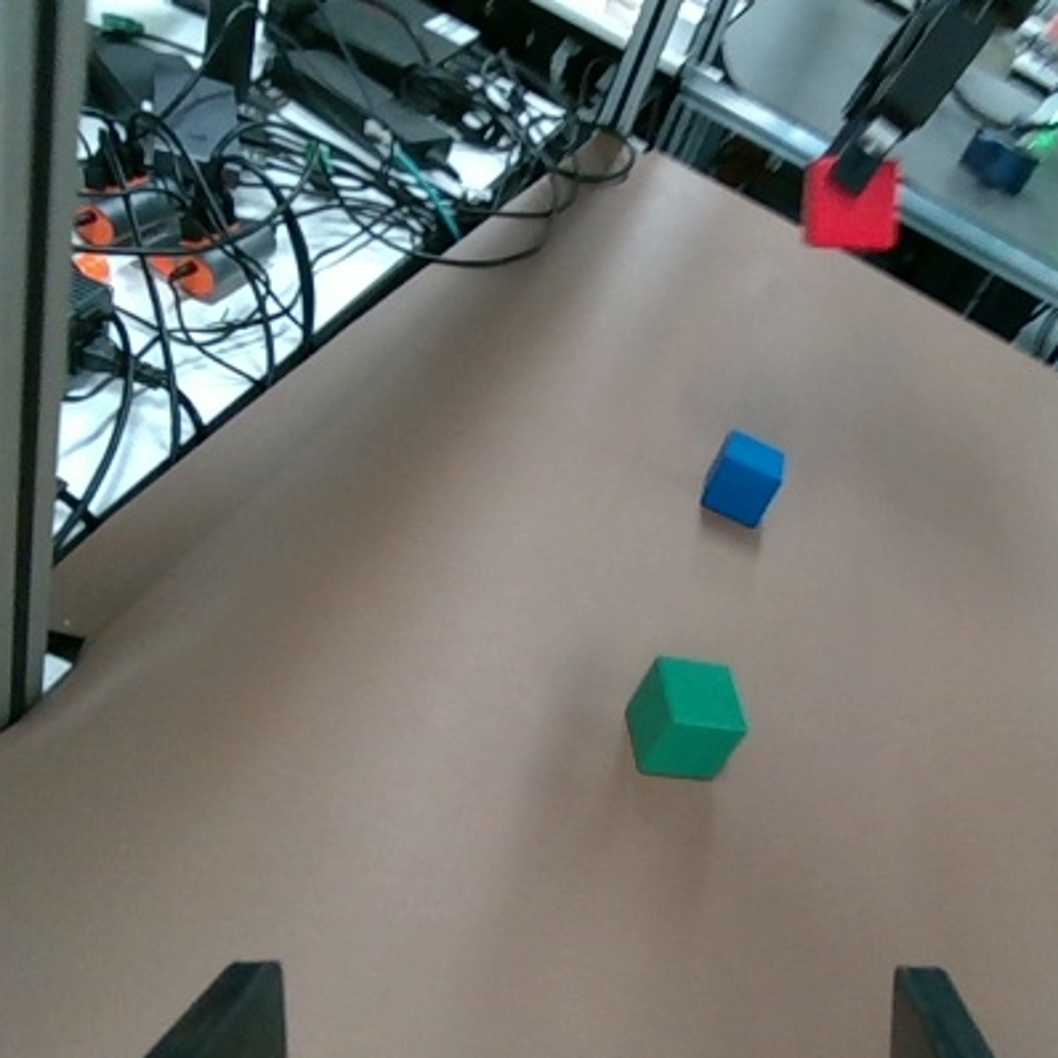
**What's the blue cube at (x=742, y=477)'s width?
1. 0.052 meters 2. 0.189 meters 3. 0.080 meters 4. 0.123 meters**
1

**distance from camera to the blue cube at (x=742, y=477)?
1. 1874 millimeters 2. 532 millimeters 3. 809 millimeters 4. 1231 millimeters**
3

